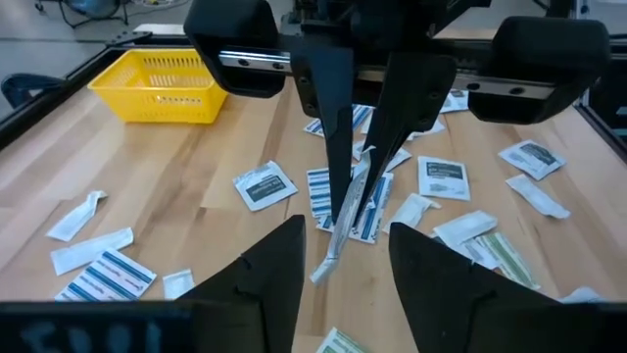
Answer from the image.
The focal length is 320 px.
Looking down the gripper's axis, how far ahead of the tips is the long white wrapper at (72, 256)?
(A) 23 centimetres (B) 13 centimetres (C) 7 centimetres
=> B
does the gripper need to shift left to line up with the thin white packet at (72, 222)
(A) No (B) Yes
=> B
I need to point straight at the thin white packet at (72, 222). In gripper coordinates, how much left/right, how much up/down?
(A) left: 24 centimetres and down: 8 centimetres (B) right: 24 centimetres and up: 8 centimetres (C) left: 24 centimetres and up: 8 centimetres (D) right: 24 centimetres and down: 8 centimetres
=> A
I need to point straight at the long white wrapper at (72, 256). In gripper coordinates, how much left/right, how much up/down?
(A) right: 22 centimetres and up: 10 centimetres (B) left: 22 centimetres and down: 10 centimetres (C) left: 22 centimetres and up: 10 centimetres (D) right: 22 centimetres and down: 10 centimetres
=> B
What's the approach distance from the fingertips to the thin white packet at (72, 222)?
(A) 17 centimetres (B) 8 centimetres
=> A
